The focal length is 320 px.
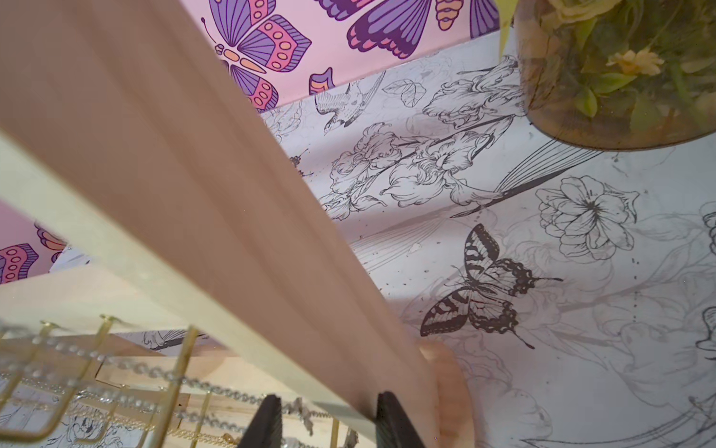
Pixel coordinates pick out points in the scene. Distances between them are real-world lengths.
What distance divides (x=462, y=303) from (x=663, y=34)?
6.92 inches

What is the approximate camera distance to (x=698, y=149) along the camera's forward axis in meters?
0.231

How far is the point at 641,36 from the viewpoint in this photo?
0.632 ft

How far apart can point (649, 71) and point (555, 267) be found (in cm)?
11.7

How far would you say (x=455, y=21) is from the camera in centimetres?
41.9

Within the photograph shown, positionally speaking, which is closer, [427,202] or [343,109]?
[427,202]

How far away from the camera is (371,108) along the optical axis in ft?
1.330

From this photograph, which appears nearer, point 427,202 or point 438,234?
point 438,234

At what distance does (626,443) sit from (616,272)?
86 mm

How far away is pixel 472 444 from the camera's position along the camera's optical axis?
182 millimetres

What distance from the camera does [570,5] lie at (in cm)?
19.8

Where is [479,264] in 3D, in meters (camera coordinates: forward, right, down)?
(0.242, 0.087, 0.028)

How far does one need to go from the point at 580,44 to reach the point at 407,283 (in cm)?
18.0

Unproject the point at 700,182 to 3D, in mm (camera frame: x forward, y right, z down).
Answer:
(219, 209, -23)

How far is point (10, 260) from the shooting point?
56.2 cm

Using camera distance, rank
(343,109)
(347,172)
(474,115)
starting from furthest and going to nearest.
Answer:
(343,109) → (347,172) → (474,115)

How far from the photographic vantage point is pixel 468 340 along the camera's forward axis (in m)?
0.217

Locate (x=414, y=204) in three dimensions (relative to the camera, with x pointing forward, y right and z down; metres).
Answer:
(0.296, 0.049, -0.017)

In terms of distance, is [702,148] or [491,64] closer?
[702,148]

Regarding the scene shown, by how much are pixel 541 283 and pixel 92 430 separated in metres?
0.429

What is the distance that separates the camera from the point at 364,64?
1.568 feet

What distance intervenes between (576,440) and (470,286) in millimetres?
93

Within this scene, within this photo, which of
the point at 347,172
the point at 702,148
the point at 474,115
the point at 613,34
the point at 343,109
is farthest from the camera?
the point at 343,109
